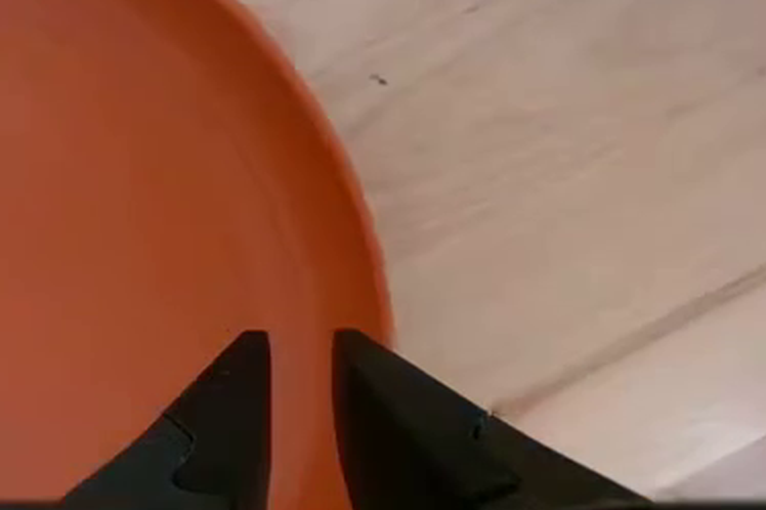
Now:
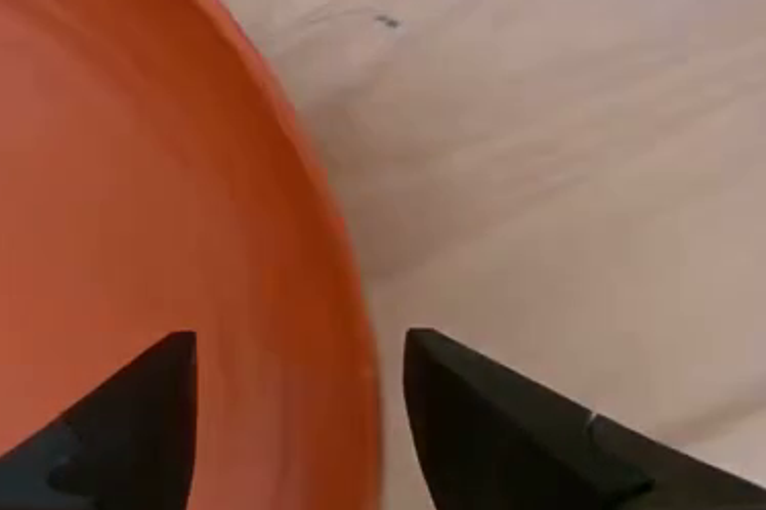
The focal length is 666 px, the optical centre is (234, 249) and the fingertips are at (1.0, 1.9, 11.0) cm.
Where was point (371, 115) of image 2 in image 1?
[363, 149]
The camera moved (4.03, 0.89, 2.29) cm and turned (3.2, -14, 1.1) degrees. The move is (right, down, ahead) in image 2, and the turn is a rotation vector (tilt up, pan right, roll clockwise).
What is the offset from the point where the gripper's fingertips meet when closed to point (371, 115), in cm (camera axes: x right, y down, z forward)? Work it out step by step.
Match in image 1: (363, 149)
Lens distortion: small
Without the rotation = (363, 149) rotated by (-3.2, 14, -1.1) degrees = (541, 176)
Shift in x = 541 - 371 = 170 px
Pixels from centre = 541 - 234 = 307 px
Depth = (focal length · move right - pixels from centre · move ahead) / shift = (666 · 4.03 - 307 · 2.29) / 170 = (2683.98 - 703.03) / 170 = 1980.95 / 170 = 11.7 cm
Right of the camera = (x - centre x) · depth / focal length = (371 - 234) · 11.7 / 666 = 2.4 cm
Down from the camera = (y - centre y) · depth / focal length = (115 - 249) · 11.7 / 666 = -2.4 cm
Offset = (right, down, depth) - fingertips = (2.4, -2.4, 11.7) - (1.0, 1.9, 11.0) = (1.4, -4.3, 0.7) cm
Between the fingers? no
